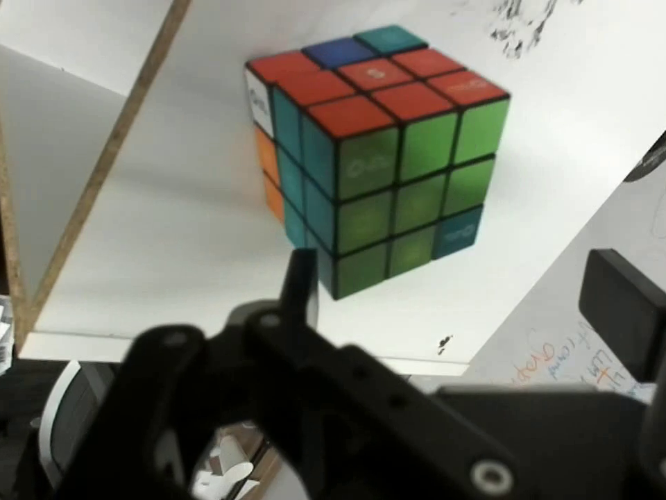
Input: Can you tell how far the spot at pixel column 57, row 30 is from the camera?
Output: around 15.8 inches
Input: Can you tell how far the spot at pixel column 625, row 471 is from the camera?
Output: around 2.8 inches
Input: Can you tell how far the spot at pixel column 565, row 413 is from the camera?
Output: around 3.4 inches
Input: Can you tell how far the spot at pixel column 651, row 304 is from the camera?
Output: around 4.8 inches
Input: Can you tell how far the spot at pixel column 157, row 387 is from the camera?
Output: around 3.6 inches
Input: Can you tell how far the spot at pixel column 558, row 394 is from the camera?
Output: around 3.6 inches
